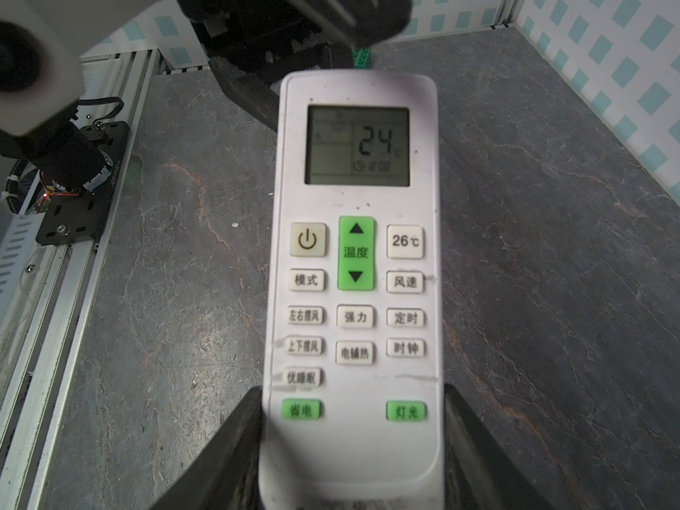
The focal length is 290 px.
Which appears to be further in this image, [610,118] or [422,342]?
[610,118]

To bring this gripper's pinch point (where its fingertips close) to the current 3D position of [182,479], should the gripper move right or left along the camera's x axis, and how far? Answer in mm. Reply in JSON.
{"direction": "left", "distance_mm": 34}

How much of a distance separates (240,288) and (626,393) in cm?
38.7

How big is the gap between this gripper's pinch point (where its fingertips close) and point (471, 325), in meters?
0.236

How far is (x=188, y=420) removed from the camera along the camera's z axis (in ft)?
0.886

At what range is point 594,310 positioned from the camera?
0.288 meters

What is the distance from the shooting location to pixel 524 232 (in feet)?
1.094

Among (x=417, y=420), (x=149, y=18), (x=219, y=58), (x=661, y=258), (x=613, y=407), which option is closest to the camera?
(x=417, y=420)

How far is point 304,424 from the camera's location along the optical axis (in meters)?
0.084

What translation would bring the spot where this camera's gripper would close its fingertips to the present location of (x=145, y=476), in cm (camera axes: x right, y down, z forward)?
(-16.5, 12.6, 15.8)

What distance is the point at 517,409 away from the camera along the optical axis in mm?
255

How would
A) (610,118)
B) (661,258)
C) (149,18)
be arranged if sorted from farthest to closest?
(149,18), (610,118), (661,258)

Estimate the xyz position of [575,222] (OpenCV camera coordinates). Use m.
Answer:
(0.288, -0.037, 0.335)

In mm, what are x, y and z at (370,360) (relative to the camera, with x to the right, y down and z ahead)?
(9, 29, 85)

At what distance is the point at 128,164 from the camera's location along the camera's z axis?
1.385 ft

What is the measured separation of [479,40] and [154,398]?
719 millimetres

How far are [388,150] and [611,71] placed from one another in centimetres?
57.5

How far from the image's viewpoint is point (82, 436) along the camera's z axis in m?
0.270

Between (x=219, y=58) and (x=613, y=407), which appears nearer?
(x=219, y=58)

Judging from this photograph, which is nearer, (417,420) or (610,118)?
(417,420)

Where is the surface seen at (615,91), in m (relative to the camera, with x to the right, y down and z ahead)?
(0.432, -0.240, 0.418)

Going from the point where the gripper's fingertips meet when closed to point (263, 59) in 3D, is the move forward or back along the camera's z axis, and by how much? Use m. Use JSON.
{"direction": "forward", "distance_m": 0.037}

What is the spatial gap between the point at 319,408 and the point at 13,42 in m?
0.108

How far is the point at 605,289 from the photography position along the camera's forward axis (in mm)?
297

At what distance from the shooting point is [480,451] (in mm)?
64

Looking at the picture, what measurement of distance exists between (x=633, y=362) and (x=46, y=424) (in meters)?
0.550

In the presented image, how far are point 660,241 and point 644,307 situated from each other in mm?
92
